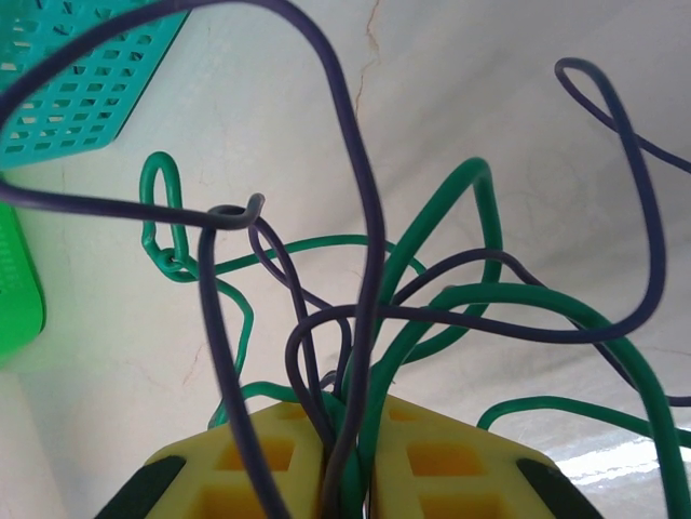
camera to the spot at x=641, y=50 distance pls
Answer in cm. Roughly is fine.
12 cm

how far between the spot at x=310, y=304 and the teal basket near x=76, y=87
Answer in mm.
152 mm

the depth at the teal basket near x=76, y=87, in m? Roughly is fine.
0.20 m

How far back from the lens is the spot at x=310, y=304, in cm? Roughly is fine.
19 cm

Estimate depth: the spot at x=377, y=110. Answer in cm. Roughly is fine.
16 cm

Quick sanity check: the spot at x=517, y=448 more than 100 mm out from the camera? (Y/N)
N

